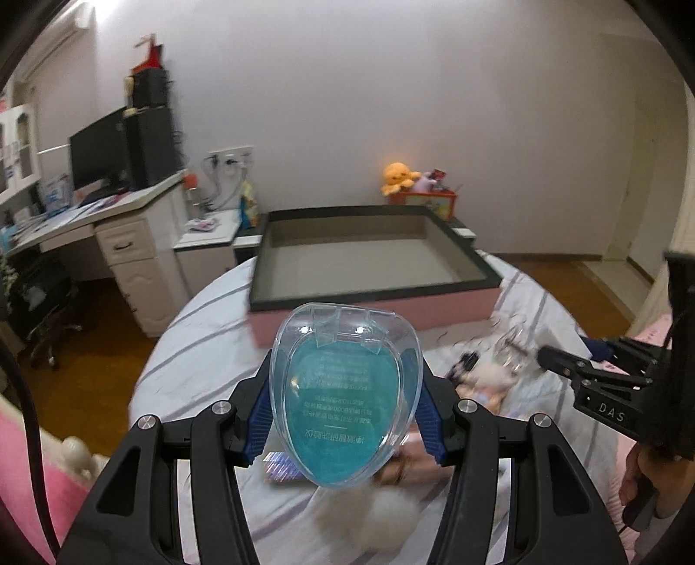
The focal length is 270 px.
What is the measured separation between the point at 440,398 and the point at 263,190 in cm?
140.7

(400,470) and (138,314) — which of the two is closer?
(400,470)

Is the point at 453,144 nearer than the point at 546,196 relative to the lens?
Yes

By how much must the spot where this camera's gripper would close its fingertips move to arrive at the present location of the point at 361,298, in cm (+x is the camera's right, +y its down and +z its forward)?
(1.9, -2.4, 10.9)

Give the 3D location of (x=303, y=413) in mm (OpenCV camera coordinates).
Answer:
(-13, 45, 86)

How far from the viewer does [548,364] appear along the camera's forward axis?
16.1 centimetres

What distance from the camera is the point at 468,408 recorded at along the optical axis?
6.9 centimetres

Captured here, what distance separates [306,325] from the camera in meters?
0.102

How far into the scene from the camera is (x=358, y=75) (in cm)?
100.5

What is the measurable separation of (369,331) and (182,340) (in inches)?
9.55

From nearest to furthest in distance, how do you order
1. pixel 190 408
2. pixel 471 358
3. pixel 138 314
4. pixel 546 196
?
pixel 190 408 < pixel 471 358 < pixel 138 314 < pixel 546 196

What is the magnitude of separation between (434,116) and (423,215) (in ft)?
3.661

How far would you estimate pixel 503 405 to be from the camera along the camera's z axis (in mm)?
193

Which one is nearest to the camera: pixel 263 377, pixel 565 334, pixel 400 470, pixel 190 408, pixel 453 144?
pixel 263 377

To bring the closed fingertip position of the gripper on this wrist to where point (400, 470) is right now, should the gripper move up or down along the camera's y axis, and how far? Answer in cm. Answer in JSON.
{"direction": "down", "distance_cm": 7.7}

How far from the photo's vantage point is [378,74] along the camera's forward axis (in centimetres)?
100.5

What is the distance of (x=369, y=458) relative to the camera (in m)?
0.078

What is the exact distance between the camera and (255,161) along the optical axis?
1.204 meters

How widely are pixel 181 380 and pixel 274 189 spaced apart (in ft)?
4.149

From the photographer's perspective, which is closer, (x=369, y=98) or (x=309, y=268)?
(x=309, y=268)

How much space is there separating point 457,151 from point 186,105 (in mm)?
1482

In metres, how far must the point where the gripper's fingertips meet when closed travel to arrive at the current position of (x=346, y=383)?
0.040

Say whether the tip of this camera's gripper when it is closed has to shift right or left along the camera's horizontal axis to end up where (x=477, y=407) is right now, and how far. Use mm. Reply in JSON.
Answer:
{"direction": "right", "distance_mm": 42}

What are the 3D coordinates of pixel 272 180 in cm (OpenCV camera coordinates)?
(-35.4, -54.6, 127.7)

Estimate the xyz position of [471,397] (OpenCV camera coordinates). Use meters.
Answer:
(0.105, 0.089, 0.184)

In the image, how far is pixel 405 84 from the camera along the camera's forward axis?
104.5 cm

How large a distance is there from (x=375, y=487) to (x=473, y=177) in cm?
165.5
